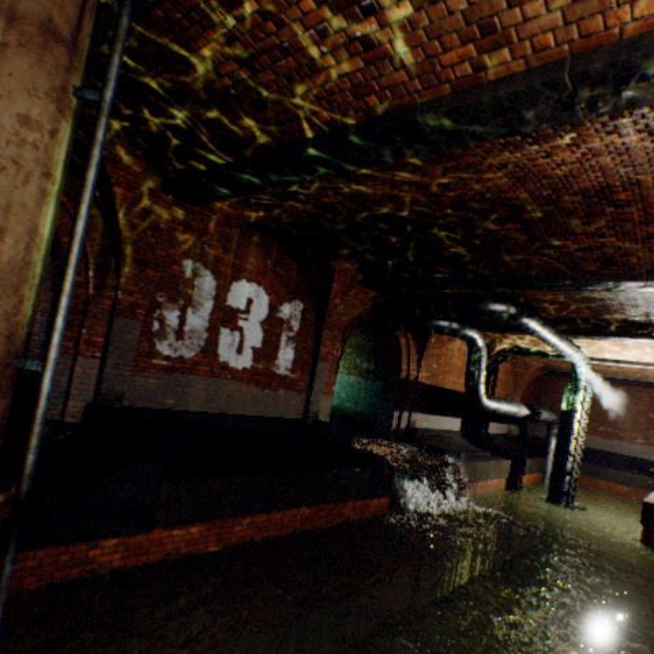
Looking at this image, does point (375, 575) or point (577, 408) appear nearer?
point (375, 575)

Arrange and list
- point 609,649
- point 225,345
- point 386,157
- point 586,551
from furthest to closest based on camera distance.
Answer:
point 586,551 > point 609,649 > point 225,345 > point 386,157

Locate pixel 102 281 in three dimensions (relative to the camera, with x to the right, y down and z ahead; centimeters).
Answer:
(-371, -71, 773)

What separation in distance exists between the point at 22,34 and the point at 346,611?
10.8 m

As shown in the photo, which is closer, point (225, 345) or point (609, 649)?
point (225, 345)

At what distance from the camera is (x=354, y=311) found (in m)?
11.7

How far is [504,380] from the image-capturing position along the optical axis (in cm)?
2125

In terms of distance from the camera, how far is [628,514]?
1946cm

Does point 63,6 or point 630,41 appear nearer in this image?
point 630,41

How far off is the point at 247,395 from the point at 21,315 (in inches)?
267

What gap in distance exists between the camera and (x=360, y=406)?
16.3 m

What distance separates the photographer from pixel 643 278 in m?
6.73

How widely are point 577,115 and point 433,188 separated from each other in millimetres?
2724

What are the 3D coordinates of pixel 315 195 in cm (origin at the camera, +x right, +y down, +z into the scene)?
(-15, -202, 709)

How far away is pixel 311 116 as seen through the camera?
4.78 metres

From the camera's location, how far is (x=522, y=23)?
124 inches

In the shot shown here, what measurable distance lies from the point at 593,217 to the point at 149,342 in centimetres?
767

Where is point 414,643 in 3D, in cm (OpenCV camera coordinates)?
(234, 843, 1068)

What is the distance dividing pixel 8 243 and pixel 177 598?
570 centimetres

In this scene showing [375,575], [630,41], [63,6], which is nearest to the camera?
[630,41]

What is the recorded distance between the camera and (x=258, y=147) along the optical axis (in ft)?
18.4

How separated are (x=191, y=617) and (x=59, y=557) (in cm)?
246

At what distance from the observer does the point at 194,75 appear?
4.88 metres
